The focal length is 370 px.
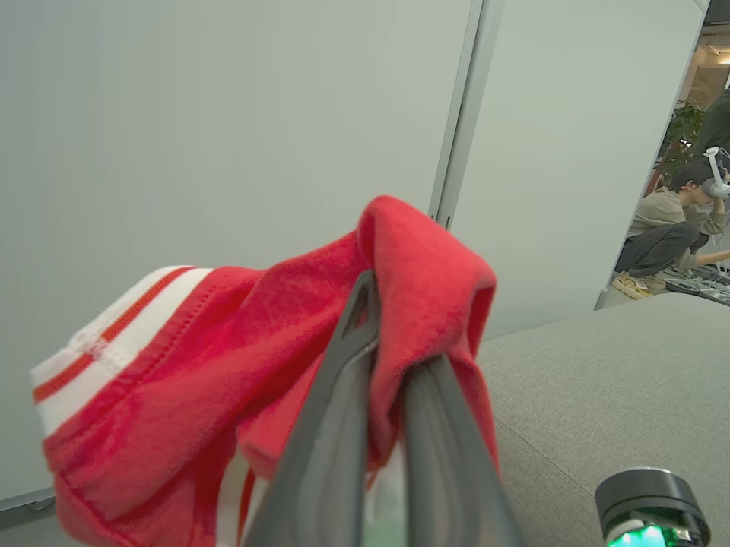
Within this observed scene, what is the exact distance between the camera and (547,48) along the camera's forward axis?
755mm

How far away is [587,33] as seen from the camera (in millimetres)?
806

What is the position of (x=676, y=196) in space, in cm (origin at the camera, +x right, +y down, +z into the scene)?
(175.6, -43.4, 198.8)

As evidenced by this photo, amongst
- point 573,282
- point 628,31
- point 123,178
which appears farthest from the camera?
point 573,282

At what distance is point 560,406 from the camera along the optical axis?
1.516 ft

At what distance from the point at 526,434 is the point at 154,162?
0.561 meters

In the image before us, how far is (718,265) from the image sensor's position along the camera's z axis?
2.810 m

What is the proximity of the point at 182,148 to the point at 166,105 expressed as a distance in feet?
0.174

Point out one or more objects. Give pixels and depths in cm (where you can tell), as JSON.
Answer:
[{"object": "seat", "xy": [647, 396], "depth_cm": 48.5}, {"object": "fabric", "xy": [312, 318]}]

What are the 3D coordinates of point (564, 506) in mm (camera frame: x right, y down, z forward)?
(207, 241, 377)

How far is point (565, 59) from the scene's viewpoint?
2.625 feet

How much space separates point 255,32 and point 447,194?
0.465 m

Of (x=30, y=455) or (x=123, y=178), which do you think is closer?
(x=123, y=178)

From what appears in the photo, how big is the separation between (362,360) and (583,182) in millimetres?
1179

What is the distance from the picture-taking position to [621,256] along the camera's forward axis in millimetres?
2102

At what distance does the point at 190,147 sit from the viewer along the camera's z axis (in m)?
0.474

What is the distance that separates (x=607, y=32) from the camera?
2.760 ft

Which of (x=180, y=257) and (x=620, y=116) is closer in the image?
(x=180, y=257)
